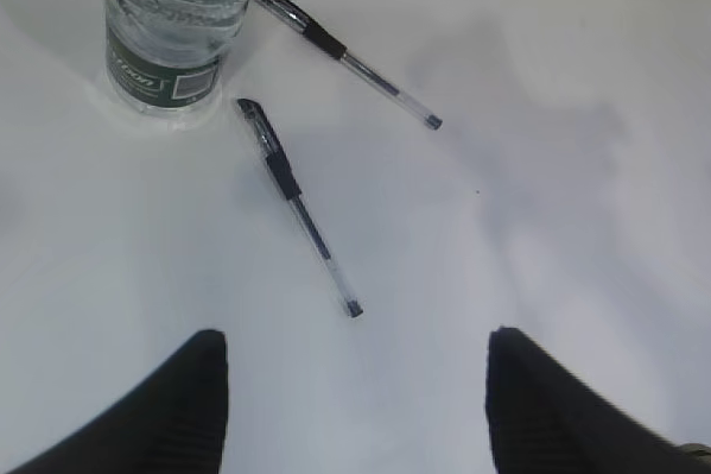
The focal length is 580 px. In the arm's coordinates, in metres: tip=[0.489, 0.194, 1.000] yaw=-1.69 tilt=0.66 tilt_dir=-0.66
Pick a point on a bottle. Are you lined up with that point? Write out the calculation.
Bottle: pixel (171, 23)
Where the gripper would land, going straight down: (202, 341)
Gap right in the image ≈ -0.035 m
Gap up in the image ≈ 0.130 m
Image right, in the arm's axes = (cos(yaw), sin(yaw)) = (cos(-1.69), sin(-1.69)) = (-0.119, -0.993)
Image up, in the arm's axes = (-sin(yaw), cos(yaw)) = (0.993, -0.119)
Move = gap right * image right + gap up * image up = -0.035 * (-0.119, -0.993) + 0.130 * (0.993, -0.119) = (0.133, 0.019) m
New position = tip + move = (0.489, 0.194) + (0.133, 0.019) = (0.622, 0.213) m
Length of the move = sqrt(0.133^2 + 0.019^2) = 0.134 m
Lined up (within 0.02 m)? 0.134 >= 0.02, so no
